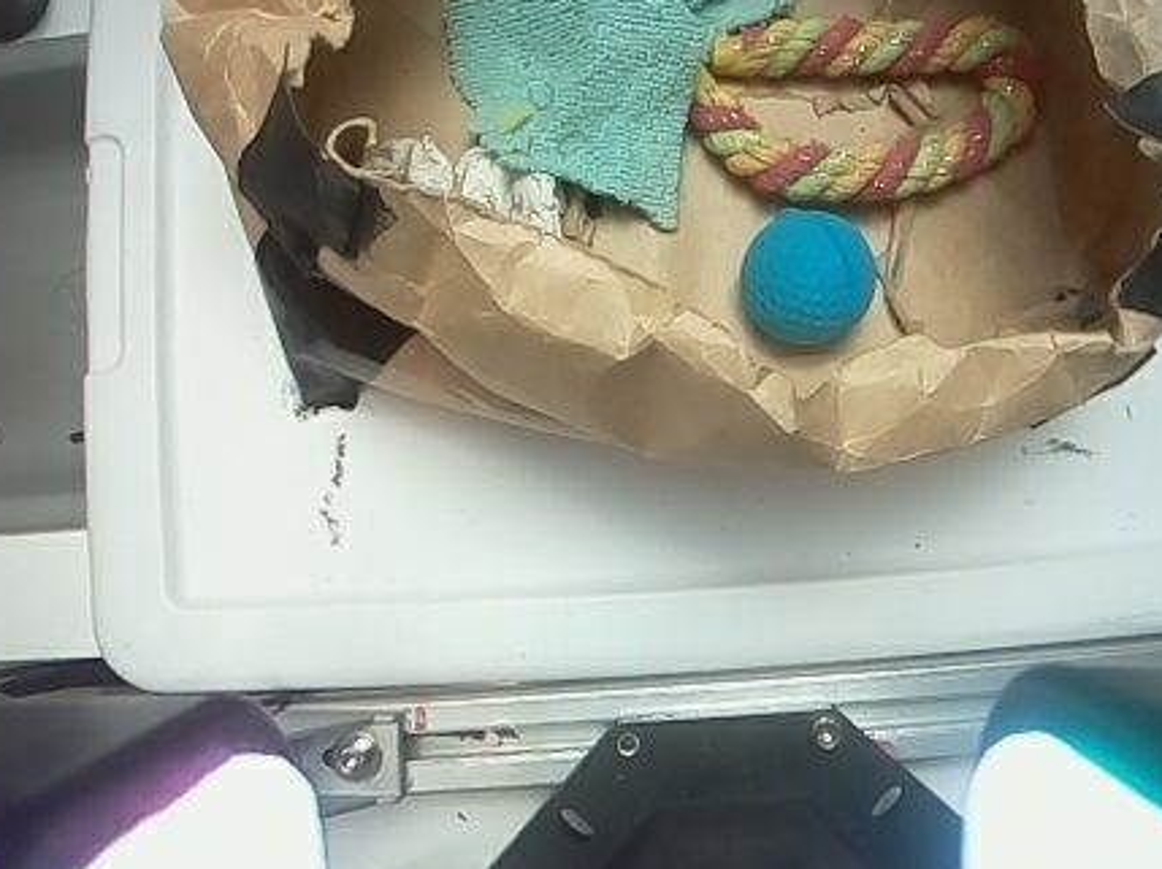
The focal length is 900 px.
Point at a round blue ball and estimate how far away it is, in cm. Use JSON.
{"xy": [813, 277], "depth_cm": 26.4}
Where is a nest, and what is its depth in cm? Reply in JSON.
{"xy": [602, 328], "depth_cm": 18.6}
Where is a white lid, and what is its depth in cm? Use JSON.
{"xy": [686, 542], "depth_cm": 28.2}
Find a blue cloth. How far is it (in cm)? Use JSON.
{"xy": [586, 47], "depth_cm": 28.4}
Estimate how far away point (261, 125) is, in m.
0.195
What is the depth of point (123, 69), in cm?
30.0
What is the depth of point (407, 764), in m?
0.289
